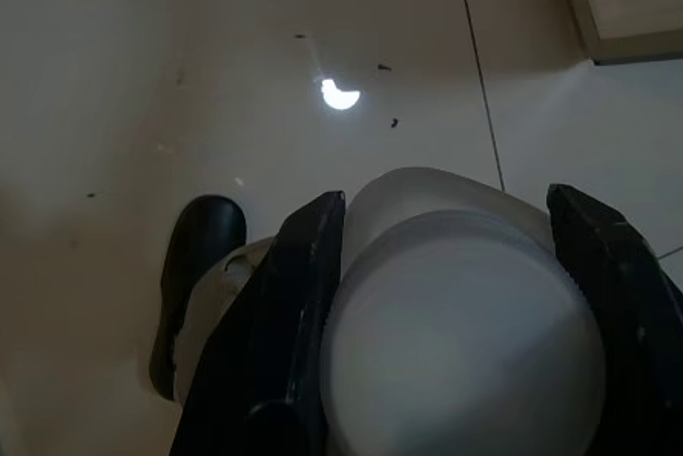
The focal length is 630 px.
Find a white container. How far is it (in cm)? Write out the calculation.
Position in the image: (459, 363)
Edge pixels: (327, 324), (604, 371)
Apparent size = sqrt((604 - 327)^2 + (371 - 324)^2) = 281 px
Real size: about 3.4 cm
Depth = focal length * real size / apparent size = 630 * 3.4 / 281 = 7.6 cm
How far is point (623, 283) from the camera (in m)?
0.078
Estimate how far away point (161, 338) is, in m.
0.604
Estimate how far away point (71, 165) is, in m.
0.571
